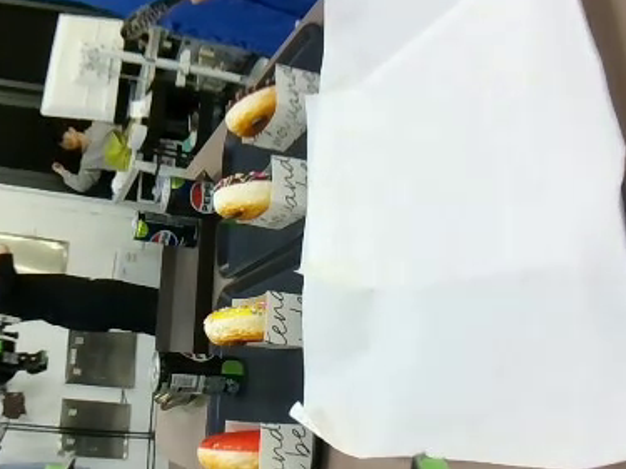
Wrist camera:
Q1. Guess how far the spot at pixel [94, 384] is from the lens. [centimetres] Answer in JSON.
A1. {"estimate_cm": 320.4}

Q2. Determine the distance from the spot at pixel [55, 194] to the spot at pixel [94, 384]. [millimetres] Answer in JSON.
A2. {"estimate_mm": 1123}

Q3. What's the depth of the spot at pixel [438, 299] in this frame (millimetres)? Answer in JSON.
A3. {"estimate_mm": 385}

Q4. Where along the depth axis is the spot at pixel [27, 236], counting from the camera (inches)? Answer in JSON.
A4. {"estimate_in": 125.0}

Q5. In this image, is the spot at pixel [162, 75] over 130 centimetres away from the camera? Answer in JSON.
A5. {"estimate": true}

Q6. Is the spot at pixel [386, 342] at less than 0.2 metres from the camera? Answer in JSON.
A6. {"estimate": false}

